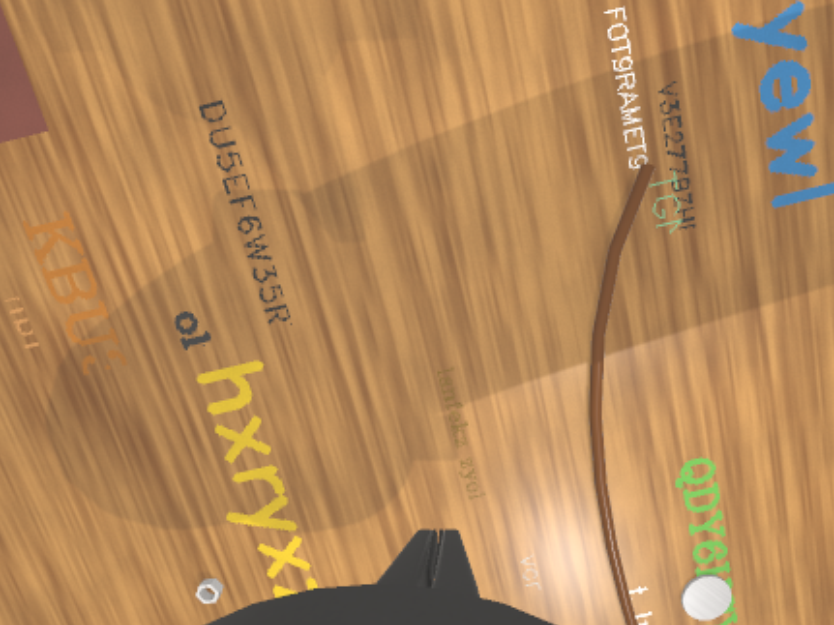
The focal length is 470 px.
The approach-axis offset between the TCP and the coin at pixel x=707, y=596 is 9.6 centimeters.
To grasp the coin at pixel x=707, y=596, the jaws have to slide right.
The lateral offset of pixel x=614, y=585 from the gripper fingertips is 7.8 centimeters right.
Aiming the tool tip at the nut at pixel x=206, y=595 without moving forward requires 11.9 centimeters left and 8.0 centimeters down.
